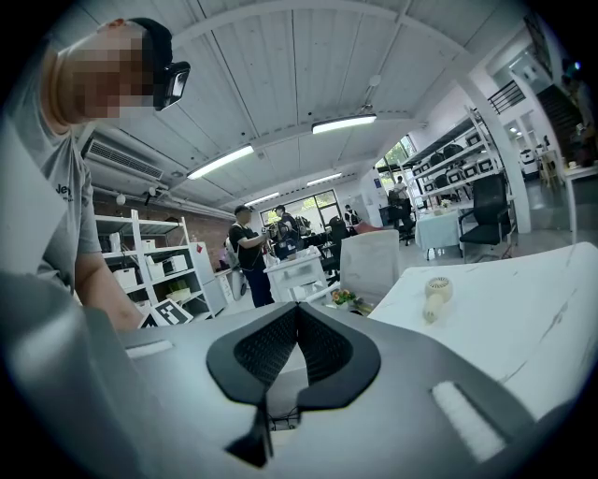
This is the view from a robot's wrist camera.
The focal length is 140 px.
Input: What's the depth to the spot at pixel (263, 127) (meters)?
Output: 2.035 m from the camera.
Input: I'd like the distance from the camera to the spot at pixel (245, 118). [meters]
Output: 1.703 m from the camera.
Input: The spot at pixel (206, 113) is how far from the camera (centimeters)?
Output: 134.1 cm or so.
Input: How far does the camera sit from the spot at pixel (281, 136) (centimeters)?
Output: 220.5 cm, roughly.
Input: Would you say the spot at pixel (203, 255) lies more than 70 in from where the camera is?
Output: Yes.
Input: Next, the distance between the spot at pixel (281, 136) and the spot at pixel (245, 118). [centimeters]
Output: It comes to 70.8 cm.
